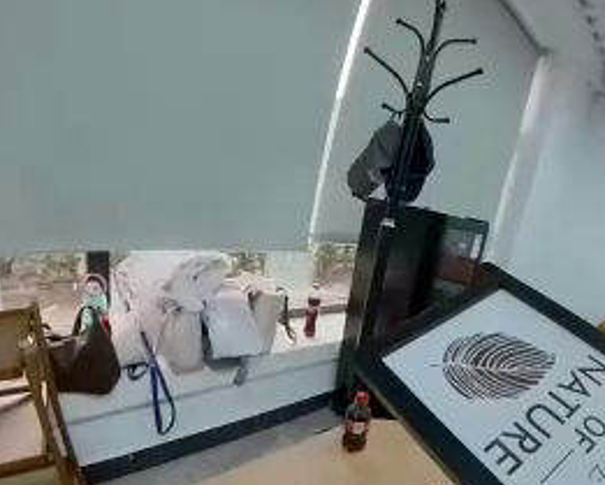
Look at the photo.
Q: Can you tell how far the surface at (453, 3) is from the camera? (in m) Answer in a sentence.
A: The camera is separated from the surface at (453, 3) by 1.668 m.
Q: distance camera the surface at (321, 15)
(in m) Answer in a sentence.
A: From the viewpoint of this photo, the surface at (321, 15) is 1.389 m away.
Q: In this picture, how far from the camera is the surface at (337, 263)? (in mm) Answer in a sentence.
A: Measured from the camera, the surface at (337, 263) is 2027 mm away.
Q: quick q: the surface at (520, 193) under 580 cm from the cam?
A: Yes.
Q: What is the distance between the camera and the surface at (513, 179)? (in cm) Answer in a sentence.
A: Along the camera's viewing axis, the surface at (513, 179) is 243.2 cm out.
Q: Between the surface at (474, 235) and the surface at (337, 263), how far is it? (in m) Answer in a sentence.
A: The estimated distance from the surface at (474, 235) to the surface at (337, 263) is 0.877 m.
